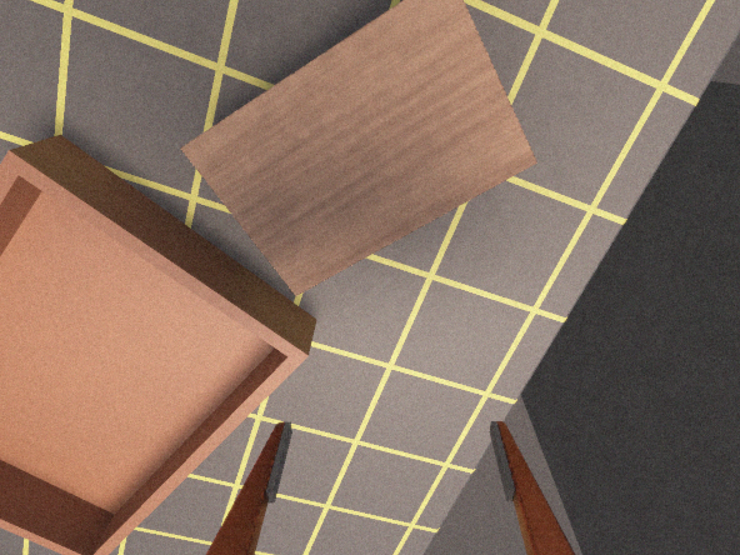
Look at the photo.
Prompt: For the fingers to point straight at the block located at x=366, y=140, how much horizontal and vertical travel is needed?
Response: 7 millimetres to the left / 72 millimetres up.

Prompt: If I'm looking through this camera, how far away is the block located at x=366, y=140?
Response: ~158 millimetres.

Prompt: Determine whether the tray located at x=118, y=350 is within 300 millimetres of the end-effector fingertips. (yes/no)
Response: Yes.

